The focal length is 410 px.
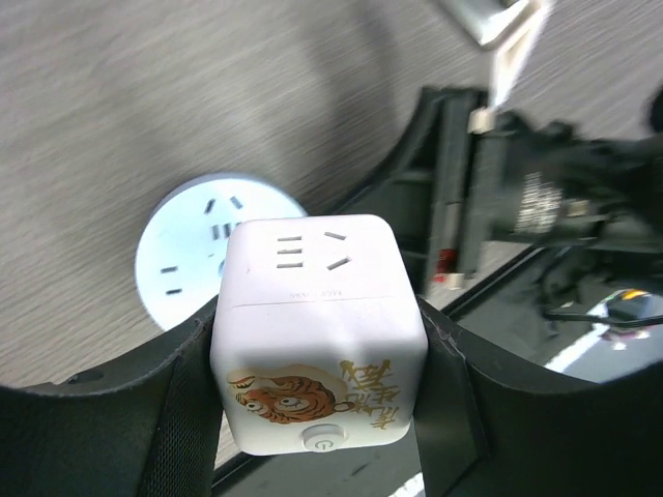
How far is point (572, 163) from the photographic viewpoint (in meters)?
0.185

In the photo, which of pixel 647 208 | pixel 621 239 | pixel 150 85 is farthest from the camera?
pixel 150 85

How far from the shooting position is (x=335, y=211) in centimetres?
22.1

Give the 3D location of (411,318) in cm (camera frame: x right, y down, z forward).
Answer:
(2.0, 1.7, 10.4)

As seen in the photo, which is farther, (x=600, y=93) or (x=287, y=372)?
(x=600, y=93)

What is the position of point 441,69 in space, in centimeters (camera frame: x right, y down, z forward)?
(7.7, -12.8, 28.6)

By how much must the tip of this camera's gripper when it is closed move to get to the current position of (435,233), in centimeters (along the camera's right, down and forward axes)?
(5.1, -2.6, 4.0)

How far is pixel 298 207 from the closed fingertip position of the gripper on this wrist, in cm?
10.4

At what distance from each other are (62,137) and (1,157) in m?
0.029

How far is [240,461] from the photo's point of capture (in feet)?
0.945

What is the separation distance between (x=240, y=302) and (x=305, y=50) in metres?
0.197

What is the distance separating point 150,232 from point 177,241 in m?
0.014

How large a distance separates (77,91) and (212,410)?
184 millimetres

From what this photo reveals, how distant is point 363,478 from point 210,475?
0.844 ft

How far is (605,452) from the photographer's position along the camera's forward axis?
0.048 metres

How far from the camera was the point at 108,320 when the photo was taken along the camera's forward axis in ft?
0.767

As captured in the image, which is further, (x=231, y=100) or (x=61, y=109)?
(x=231, y=100)

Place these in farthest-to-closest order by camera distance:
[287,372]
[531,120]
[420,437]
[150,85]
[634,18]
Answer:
[634,18] > [531,120] > [150,85] > [420,437] > [287,372]

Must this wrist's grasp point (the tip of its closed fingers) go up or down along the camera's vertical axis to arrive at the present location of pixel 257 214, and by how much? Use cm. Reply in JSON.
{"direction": "up", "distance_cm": 3.9}

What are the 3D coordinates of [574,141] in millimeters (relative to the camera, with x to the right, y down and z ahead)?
(116, -52, 192)

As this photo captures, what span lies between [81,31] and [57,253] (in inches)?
4.50

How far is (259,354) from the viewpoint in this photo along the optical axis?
0.309 ft

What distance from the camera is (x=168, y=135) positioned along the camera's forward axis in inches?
8.92

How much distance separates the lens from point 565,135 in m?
0.194

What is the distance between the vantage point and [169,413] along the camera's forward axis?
0.271 feet

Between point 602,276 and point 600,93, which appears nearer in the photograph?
point 600,93

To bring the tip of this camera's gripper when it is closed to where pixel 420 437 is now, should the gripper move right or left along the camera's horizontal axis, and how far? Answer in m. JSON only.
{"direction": "right", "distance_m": 0.030}
